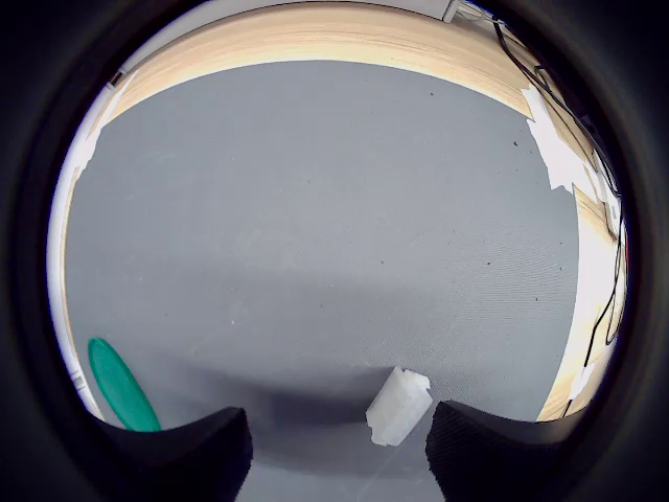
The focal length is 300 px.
I need to know which is nearer the camera, pixel x=287, y=233 or the tiny white terminal located at x=398, y=407. Answer: tiny white terminal located at x=398, y=407
What is the distance between the camera and pixel x=558, y=280? (in cm) Leave out the unit. Answer: 10.3
Depth estimate for pixel x=397, y=95, please. (in cm) Leave out the unit. Answer: 10.7
Estimate how far from the lens pixel x=397, y=53 is. (in cm) Leave out the unit. Answer: 10.8
How far are the tiny white terminal located at x=398, y=407 and pixel x=287, y=233 from each other? (in cm) Leave out the unit. Answer: 7.2
